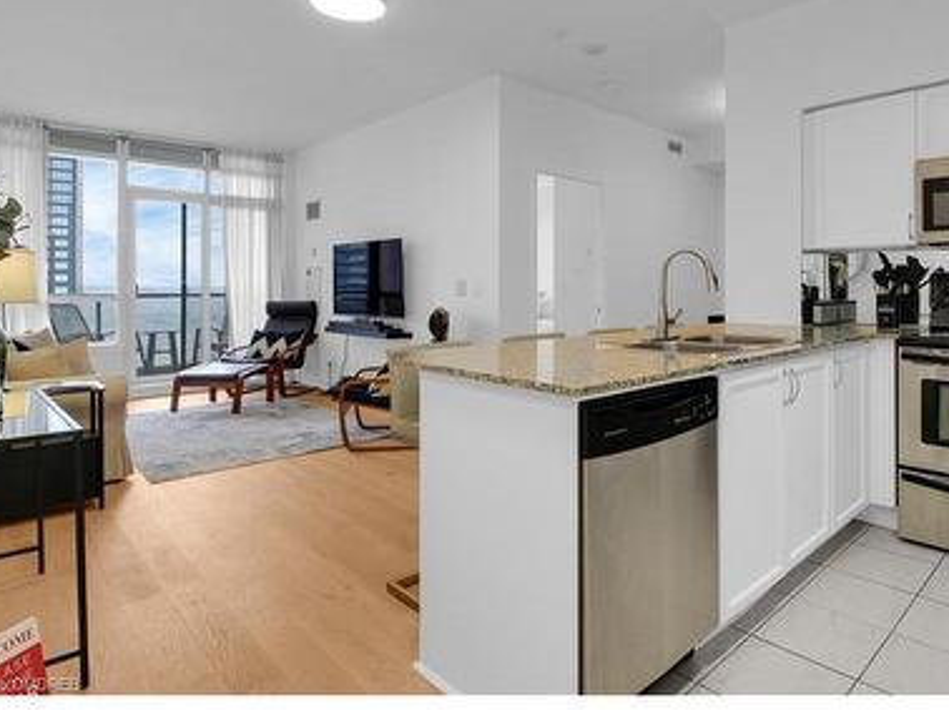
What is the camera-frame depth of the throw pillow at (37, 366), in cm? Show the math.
Opposite edges: (7, 369), (65, 362)
Actual size parallel to the image plane: about 34.9 cm
Apparent size = sqrt((65 - 7)^2 + (369 - 362)^2) = 58 px
Focal length: about 600 px
Distance from the camera = focal length * actual size / apparent size = 600 * 34.9 / 58 = 361.0 cm
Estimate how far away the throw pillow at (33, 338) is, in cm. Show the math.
Opposite edges: (13, 344), (53, 334)
Actual size parallel to the image plane: about 28.1 cm
Apparent size = sqrt((53 - 13)^2 + (344 - 334)^2) = 41 px
Distance from the camera = focal length * actual size / apparent size = 600 * 28.1 / 41 = 411.2 cm
